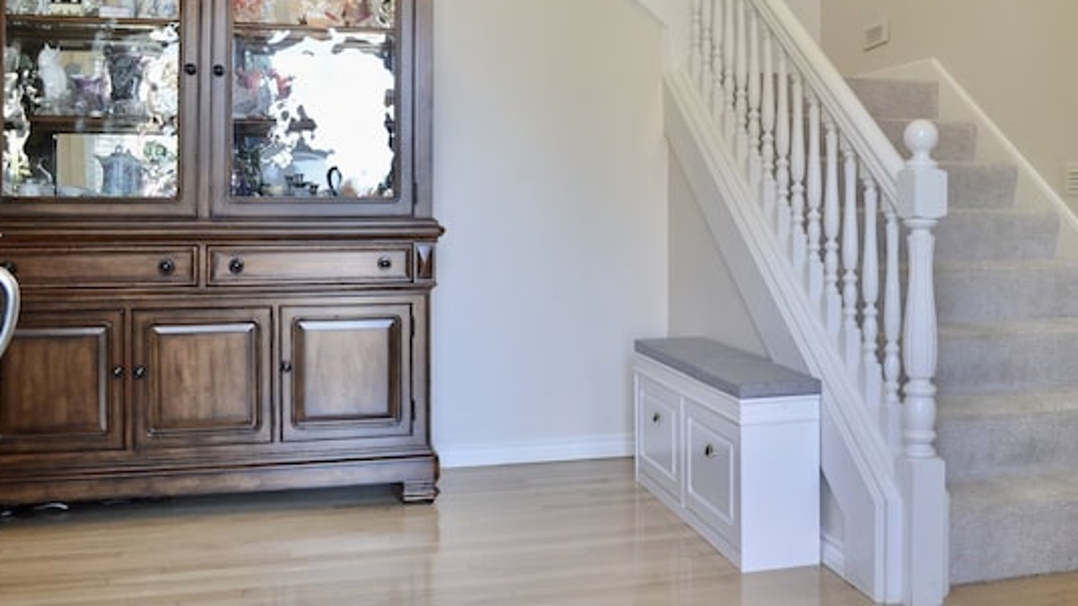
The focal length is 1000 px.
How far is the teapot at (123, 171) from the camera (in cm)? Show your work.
Opposite edges: (120, 146), (120, 197)
True span ≈ 16.3 cm
Apparent span = 197 - 146 = 51 px
Depth = focal length · true span / apparent span = 1000 · 16.3 / 51 = 319.6 cm
